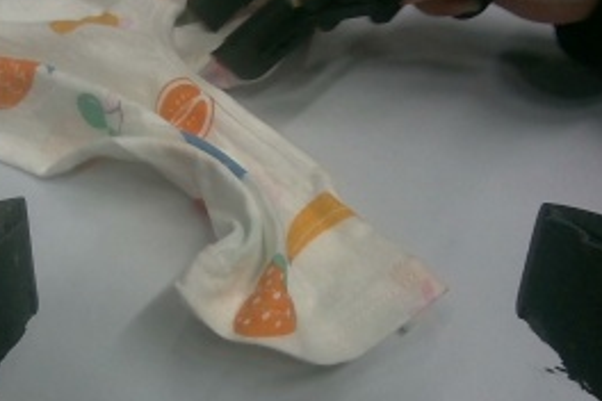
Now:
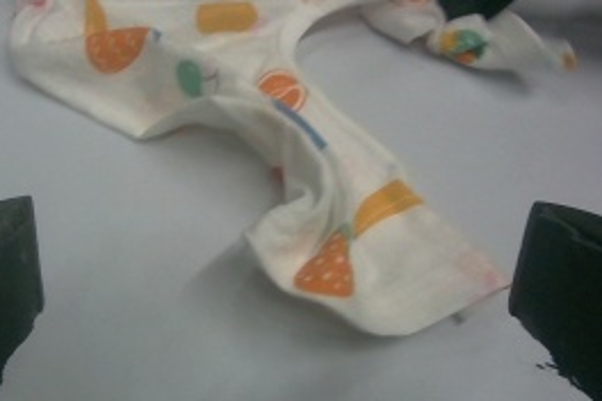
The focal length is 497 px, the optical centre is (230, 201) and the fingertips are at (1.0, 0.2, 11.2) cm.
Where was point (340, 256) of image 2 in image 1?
[277, 291]
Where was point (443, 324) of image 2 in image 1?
[388, 339]
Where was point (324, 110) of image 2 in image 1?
[235, 118]
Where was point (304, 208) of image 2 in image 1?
[234, 245]
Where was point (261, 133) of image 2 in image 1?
[174, 168]
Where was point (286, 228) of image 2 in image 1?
[218, 270]
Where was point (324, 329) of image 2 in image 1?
[272, 366]
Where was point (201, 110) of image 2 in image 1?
[108, 148]
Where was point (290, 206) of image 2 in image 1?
[220, 244]
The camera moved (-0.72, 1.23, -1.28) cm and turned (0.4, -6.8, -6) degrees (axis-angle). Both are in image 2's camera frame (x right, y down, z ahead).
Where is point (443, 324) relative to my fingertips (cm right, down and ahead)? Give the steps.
In image 1: (388, 339)
Lens distortion: small
Without the rotation = (388, 339) rotated by (-0.4, 6.8, 6) degrees = (440, 369)
Parallax in y = 369 - 324 = 45 px
Pixels from centre = 369 - 201 = 168 px
Depth = (focal length * move down - pixels from centre * move ahead) / parallax = (497 * 1.23 - 168 * (-1.28)) / 45 = (611.31 - (-215.04)) / 45 = 826.35 / 45 = 18.4 cm
Right of the camera = (x - centre x) * depth / focal length = (443 - 230) * 18.4 / 497 = 7.9 cm
Down from the camera = (y - centre y) * depth / focal length = (324 - 201) * 18.4 / 497 = 4.6 cm
Offset = (right, down, depth) - fingertips = (7.9, 4.6, 18.4) - (1.0, 0.2, 11.2) = (6.9, 4.4, 7.2) cm
Between the fingers? no
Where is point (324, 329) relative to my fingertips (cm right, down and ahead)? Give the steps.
In image 1: (272, 366)
Lens distortion: small
Without the rotation = (272, 366) rotated by (-0.4, 6.8, 6) degrees = (314, 379)
Parallax in y = 379 - 329 = 50 px
Pixels from centre = 379 - 201 = 178 px
Depth = (focal length * move down - pixels from centre * move ahead) / parallax = (497 * 1.23 - 178 * (-1.28)) / 50 = (611.31 - (-227.84)) / 50 = 839.15 / 50 = 16.8 cm
Right of the camera = (x - centre x) * depth / focal length = (324 - 230) * 16.8 / 497 = 3.2 cm
Down from the camera = (y - centre y) * depth / focal length = (329 - 201) * 16.8 / 497 = 4.3 cm
Offset = (right, down, depth) - fingertips = (3.2, 4.3, 16.8) - (1.0, 0.2, 11.2) = (2.2, 4.1, 5.6) cm
Between the fingers? no
